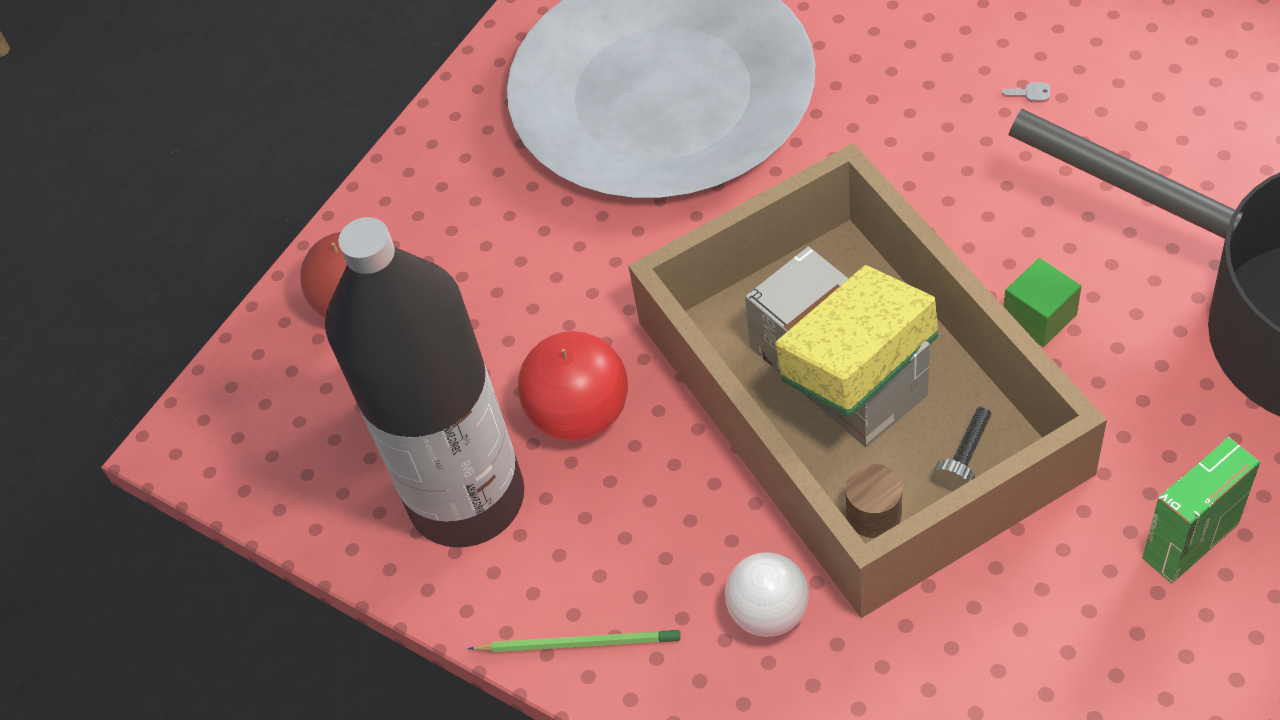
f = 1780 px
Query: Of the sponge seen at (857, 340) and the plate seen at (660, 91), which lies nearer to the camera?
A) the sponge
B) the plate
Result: A
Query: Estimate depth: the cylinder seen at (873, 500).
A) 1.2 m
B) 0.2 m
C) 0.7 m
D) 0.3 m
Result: A
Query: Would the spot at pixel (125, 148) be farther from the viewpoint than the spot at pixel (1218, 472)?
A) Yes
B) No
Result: A
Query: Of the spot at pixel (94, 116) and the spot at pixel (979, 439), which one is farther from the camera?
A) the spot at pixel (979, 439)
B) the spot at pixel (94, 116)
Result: B
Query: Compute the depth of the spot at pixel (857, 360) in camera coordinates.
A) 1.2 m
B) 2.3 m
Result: A
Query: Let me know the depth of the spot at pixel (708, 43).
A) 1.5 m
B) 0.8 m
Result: A
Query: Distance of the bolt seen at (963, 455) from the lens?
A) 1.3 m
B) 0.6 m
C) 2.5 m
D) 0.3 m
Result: A
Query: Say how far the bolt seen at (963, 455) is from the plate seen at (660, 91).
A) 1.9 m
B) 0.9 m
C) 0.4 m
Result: C
